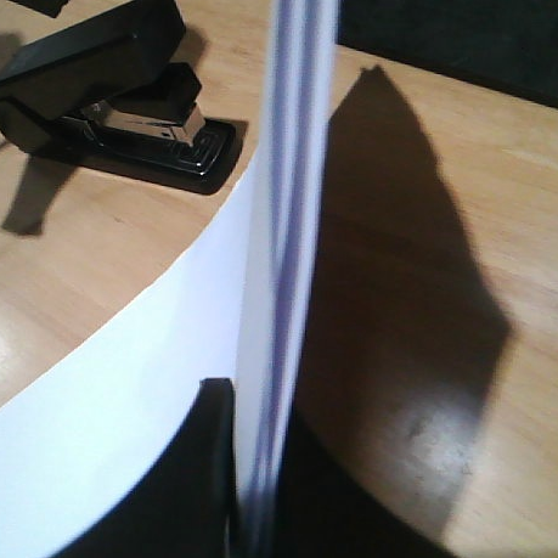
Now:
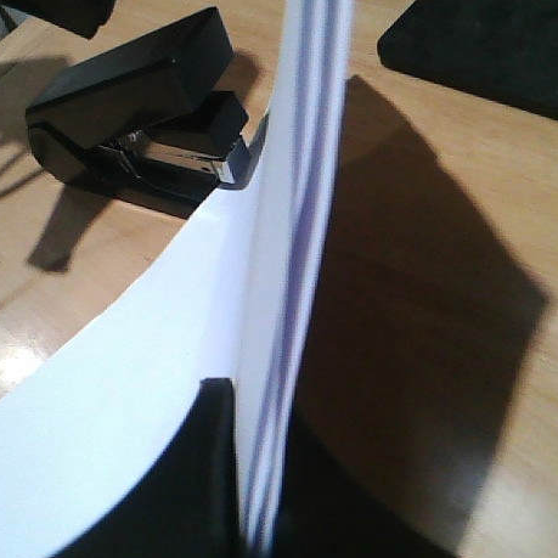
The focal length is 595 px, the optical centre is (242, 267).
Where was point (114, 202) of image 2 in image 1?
[79, 169]
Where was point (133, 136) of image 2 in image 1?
[96, 106]
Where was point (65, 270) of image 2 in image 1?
[38, 234]
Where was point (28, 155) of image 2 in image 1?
out of view
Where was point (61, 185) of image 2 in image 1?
[26, 155]
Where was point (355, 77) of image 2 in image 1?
hidden
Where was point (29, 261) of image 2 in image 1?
[3, 227]
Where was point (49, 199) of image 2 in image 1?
[16, 169]
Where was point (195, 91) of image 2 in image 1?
[156, 64]
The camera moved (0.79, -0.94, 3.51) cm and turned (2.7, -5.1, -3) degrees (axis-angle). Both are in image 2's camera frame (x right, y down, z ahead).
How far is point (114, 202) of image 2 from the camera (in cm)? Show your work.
In image 1: (79, 169)
Lens distortion: small
Corrected for the turn = (79, 169) rotated by (-2.7, 5.1, 3) degrees = (140, 192)
Disparity in x = 140 - 114 = 26 px
Pixels from centre = 140 - 242 = -102 px
Depth = (focal length * move right - pixels from centre * move ahead) / disparity = (595 * 0.79 - (-102) * 3.51) / 26 = (470.05 - (-358.02)) / 26 = 828.07 / 26 = 31.8 cm
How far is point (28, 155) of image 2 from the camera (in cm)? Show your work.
In image 1: out of view, so can't triangulate
Depth: about 35.1 cm
